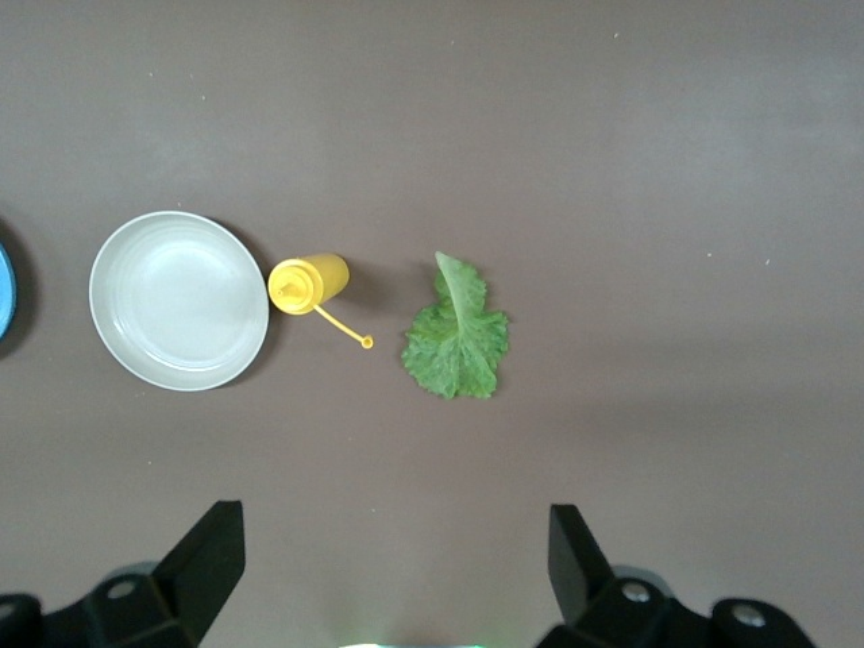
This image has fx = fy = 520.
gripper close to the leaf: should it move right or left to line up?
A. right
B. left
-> A
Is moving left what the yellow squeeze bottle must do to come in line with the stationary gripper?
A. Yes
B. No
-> B
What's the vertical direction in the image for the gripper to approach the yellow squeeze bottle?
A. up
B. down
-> A
